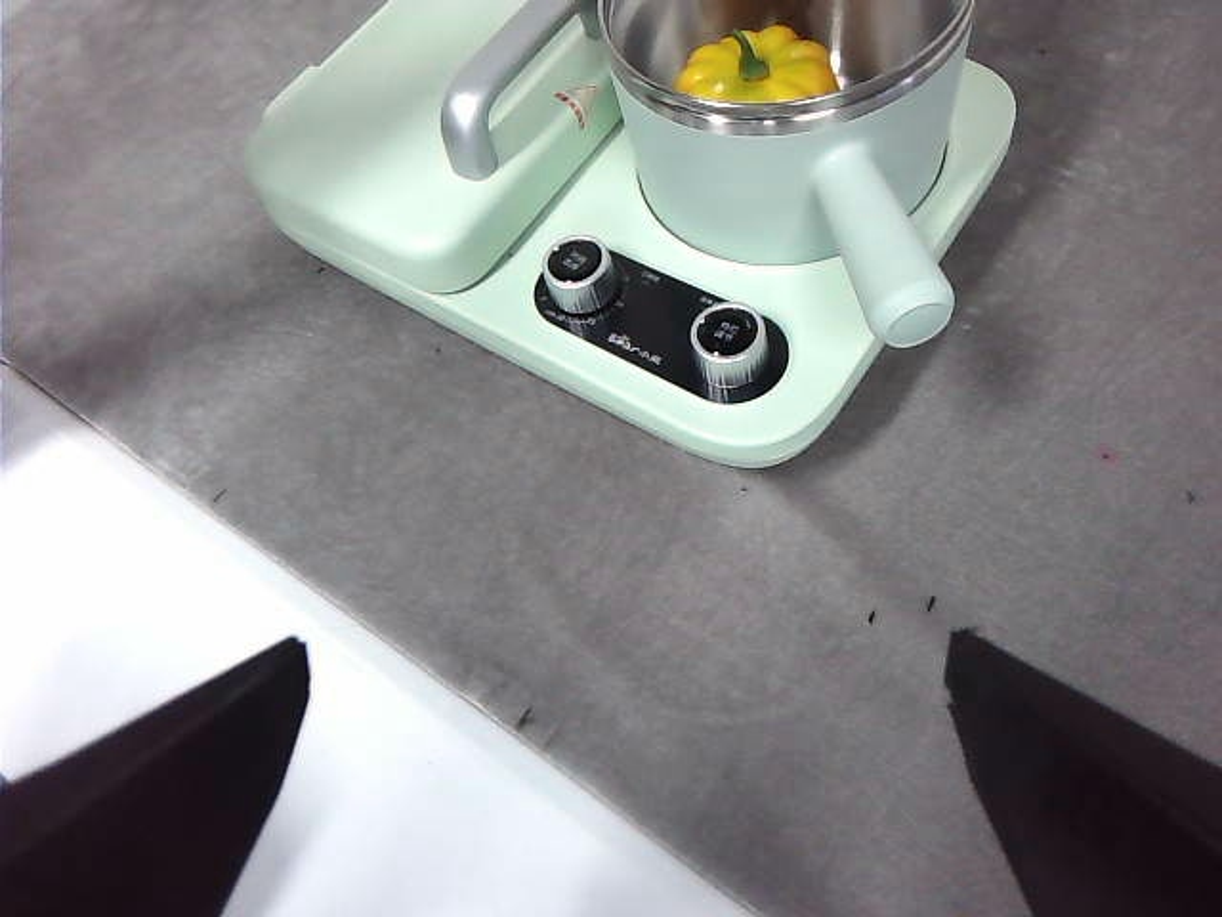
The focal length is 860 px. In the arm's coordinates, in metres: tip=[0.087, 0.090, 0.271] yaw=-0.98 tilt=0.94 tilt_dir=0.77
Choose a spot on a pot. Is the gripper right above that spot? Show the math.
Pot: pixel (766, 174)
Going straight down, the gripper lands at: (778, 868)
Error right in the image ≈ 0.026 m
Error up in the image ≈ 0.246 m
Image right, in the arm's axes = (cos(yaw), sin(yaw)) = (cos(-0.98), sin(-0.98)) = (0.557, -0.830)
Image up, in the arm's axes = (-sin(yaw), cos(yaw)) = (0.830, 0.557)
Move = error right * image right + error up * image up = 0.026 * (0.557, -0.830) + 0.246 * (0.830, 0.557) = (0.219, 0.115) m
Goal = tip + move = (0.087, 0.090) + (0.219, 0.115) = (0.306, 0.205) m
Distance to move = sqrt(0.219^2 + 0.115^2) = 0.247 m
Lined up (within 0.02 m)? 0.247 >= 0.02, so no
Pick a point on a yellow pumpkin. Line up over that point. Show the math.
Yellow pumpkin: pixel (757, 67)
Going straight down, the gripper lands at: (778, 868)
Error right in the image ≈ 0.028 m (measured in the arm's xy plane; from this camera angle, the point appears left of the landing spot)
Error up in the image ≈ 0.317 m
Image right, in the arm's axes = (cos(yaw), sin(yaw)) = (cos(-0.98), sin(-0.98)) = (0.557, -0.830)
Image up, in the arm's axes = (-sin(yaw), cos(yaw)) = (0.830, 0.557)
Move = error right * image right + error up * image up = 0.028 * (0.557, -0.830) + 0.317 * (0.830, 0.557) = (0.279, 0.153) m
Goal = tip + move = (0.087, 0.090) + (0.279, 0.153) = (0.366, 0.243) m
Distance to move = sqrt(0.279^2 + 0.153^2) = 0.318 m
Lined up already (within 0.02 m)? 0.318 >= 0.02, so no
